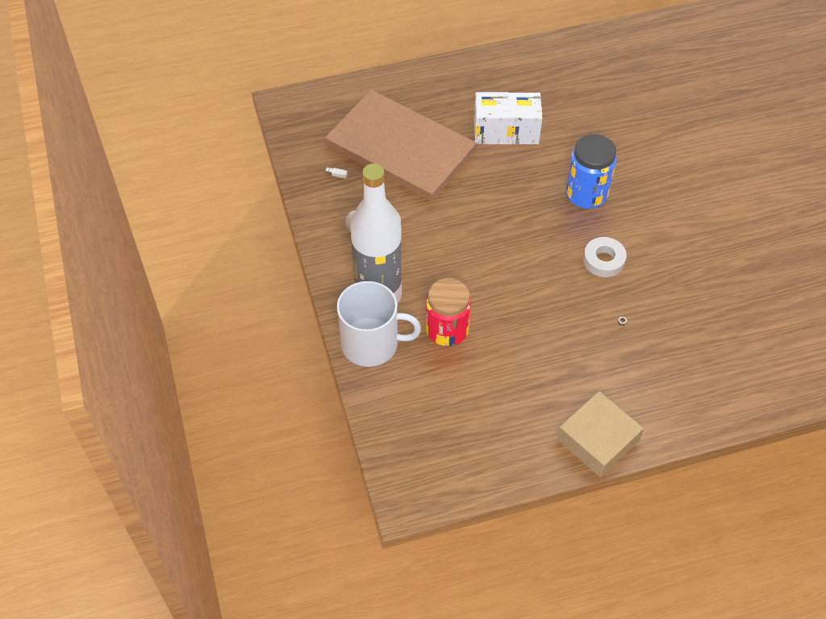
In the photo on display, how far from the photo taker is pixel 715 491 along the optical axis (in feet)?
7.89

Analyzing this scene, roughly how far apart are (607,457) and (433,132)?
2.262 feet

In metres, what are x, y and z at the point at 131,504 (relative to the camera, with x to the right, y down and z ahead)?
(-0.317, 0.220, 1.286)

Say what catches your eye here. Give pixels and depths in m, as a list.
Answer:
- plug (336, 172): 1.976 m
- box (401, 144): 2.000 m

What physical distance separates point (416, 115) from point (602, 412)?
2.197ft

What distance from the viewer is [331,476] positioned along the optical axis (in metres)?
2.42

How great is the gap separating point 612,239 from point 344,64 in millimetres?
1429

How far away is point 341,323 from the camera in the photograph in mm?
1709

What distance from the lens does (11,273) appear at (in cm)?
271.5

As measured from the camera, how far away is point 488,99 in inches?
78.53

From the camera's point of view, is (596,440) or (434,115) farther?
(434,115)

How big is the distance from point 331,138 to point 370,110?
0.10 metres

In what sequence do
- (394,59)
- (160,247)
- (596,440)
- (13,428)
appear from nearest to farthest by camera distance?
(596,440) → (13,428) → (160,247) → (394,59)

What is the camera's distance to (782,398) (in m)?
1.74

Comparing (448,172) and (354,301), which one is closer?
(354,301)

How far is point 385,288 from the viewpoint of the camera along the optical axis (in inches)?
68.24

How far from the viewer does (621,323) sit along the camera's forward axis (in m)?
1.81

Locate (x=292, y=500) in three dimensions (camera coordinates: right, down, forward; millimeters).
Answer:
(-253, 402, 2393)
